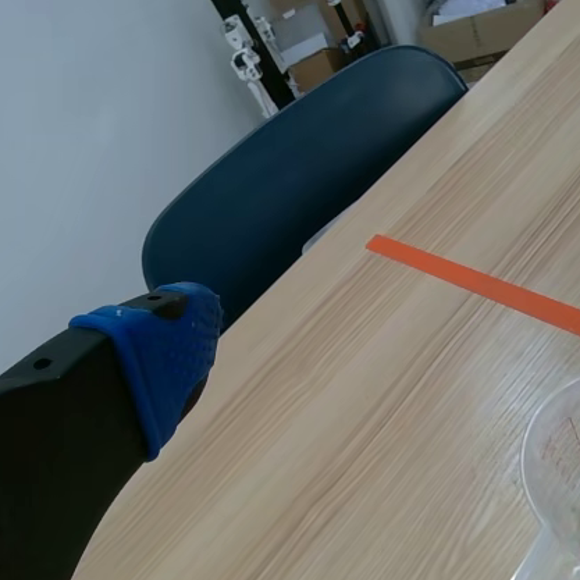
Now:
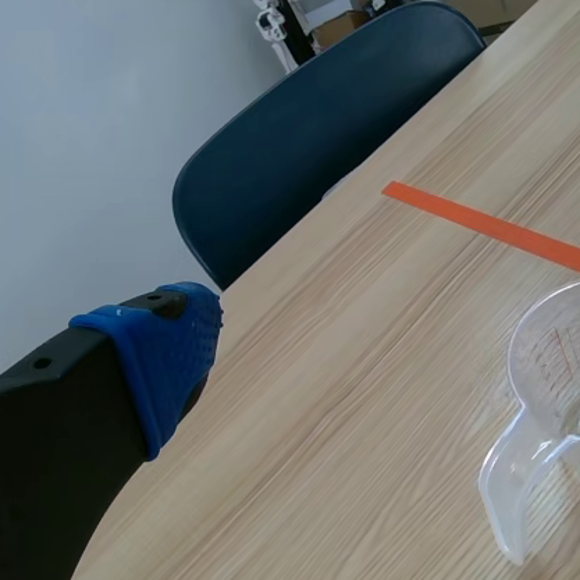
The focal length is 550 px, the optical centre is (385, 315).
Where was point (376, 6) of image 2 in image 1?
[351, 43]
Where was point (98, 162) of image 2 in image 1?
[68, 209]
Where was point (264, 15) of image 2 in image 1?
[240, 56]
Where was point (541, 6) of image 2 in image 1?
[522, 47]
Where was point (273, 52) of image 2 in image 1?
[249, 91]
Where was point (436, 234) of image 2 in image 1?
[426, 294]
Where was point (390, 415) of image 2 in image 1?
[385, 506]
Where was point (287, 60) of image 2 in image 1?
[263, 99]
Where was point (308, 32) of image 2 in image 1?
[283, 70]
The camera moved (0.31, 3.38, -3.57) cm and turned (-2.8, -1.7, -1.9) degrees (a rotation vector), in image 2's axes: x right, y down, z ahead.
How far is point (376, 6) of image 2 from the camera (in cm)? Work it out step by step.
In image 1: (351, 43)
Lens distortion: small
Without the rotation = (351, 43) rotated by (2.8, 1.7, 1.9) degrees = (376, 8)
Parallax in y = 8 − 6 = 2 px, too small to triangulate
Estimated depth ≈ 177.6 cm
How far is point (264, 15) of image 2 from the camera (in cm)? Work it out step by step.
In image 1: (240, 56)
Lens distortion: small
Without the rotation = (240, 56) rotated by (2.8, 1.7, 1.9) degrees = (263, 20)
Parallax in y = 20 − 15 = 5 px, too small to triangulate
Estimated depth ≈ 159.9 cm
